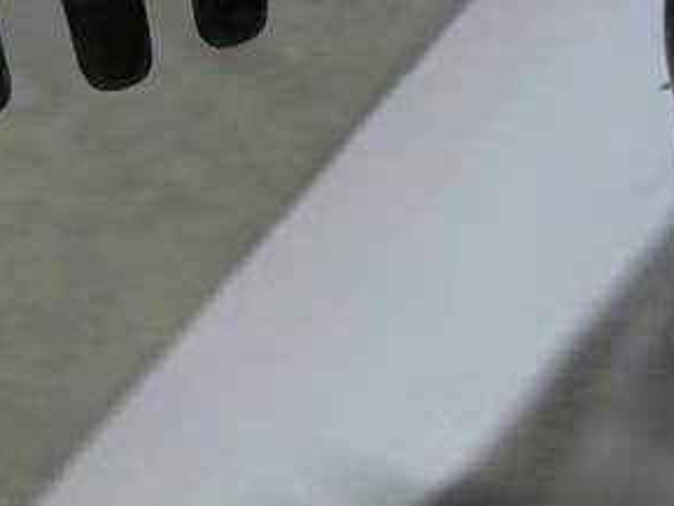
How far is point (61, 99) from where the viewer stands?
1.793ft

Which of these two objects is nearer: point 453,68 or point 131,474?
point 131,474

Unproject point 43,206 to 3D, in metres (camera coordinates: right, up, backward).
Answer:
(-0.176, 0.028, -0.539)

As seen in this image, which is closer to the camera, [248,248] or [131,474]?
[131,474]

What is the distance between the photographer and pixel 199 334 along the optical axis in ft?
1.833

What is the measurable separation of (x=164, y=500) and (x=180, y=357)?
0.138 metres

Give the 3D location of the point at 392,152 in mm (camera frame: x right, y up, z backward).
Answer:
(32, 59, -563)

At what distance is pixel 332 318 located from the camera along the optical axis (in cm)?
44.8

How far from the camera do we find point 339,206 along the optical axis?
1.826 ft

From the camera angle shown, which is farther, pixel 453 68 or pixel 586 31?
pixel 453 68

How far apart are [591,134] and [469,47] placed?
21.4cm

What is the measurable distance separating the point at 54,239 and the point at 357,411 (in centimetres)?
25.8

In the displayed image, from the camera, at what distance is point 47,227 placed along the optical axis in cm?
54.0

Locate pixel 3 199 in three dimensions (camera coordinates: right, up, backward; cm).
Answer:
(-19.7, 3.2, -52.8)

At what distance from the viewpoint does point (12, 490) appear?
0.524 metres

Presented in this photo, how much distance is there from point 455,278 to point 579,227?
5.8 centimetres

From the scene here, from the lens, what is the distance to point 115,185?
1.844 feet

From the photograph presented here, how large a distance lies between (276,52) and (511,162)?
0.231 metres

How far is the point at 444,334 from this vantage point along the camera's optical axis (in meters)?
0.373

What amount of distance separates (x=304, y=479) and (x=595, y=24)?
0.289 meters

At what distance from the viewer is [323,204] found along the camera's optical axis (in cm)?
58.0
